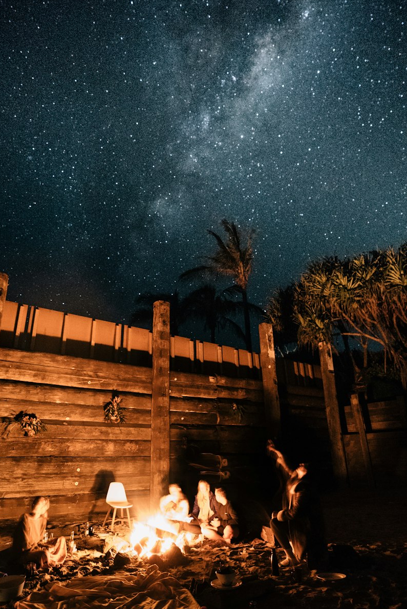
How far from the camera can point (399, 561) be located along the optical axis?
5.16 metres

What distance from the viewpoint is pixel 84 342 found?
8472mm

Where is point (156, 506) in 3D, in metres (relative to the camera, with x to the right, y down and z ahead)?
(-1.05, 4.54, 7.96)

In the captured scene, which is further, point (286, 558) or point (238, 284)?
point (238, 284)

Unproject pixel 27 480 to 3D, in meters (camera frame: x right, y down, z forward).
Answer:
(-3.43, 3.43, 6.85)

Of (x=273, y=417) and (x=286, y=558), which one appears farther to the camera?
(x=273, y=417)

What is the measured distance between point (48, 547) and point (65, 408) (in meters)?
2.88

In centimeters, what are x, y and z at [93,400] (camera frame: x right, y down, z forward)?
(-247, 215, 802)

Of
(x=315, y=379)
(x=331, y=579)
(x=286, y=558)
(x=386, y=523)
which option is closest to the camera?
(x=331, y=579)

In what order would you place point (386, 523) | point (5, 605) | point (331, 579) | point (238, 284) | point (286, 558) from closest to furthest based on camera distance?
point (5, 605), point (331, 579), point (286, 558), point (386, 523), point (238, 284)

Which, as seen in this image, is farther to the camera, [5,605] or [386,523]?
[386,523]

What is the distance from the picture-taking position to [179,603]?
150 inches

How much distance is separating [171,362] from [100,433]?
266 cm

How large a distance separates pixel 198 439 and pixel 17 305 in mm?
5500

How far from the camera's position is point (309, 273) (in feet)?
47.8

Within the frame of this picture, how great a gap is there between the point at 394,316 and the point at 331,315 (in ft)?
6.95

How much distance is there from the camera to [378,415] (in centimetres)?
1227

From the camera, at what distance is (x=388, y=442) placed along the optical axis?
38.2 feet

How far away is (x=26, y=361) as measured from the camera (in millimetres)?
7344

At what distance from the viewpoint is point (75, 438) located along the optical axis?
299 inches

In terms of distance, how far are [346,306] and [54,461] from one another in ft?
35.7

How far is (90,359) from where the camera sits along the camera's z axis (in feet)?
26.8

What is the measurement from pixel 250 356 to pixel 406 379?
608 centimetres
